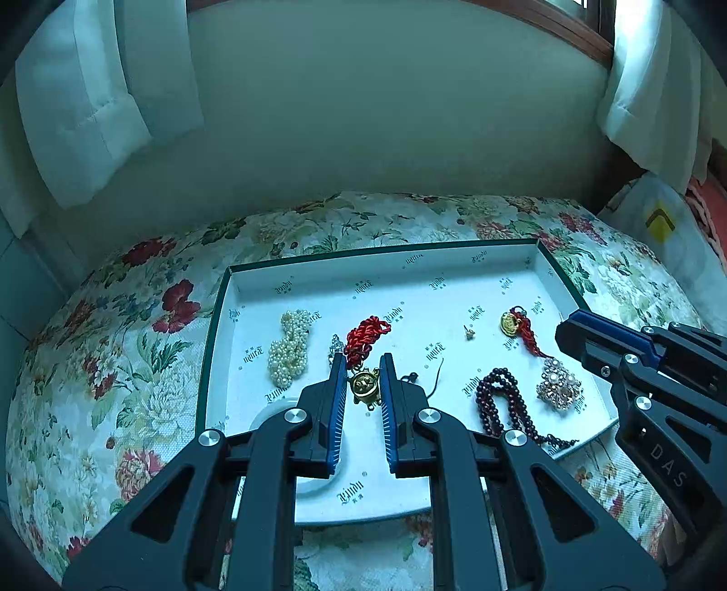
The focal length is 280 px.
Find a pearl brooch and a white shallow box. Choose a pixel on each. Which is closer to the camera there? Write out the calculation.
Pearl brooch: at (286, 358), depth ≈ 20.1 cm
White shallow box: at (432, 290), depth ≈ 26.2 cm
Comparison: 20.1 < 26.2
Closer: pearl brooch
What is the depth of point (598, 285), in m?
0.266
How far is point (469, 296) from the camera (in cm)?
25.5
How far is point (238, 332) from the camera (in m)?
0.232
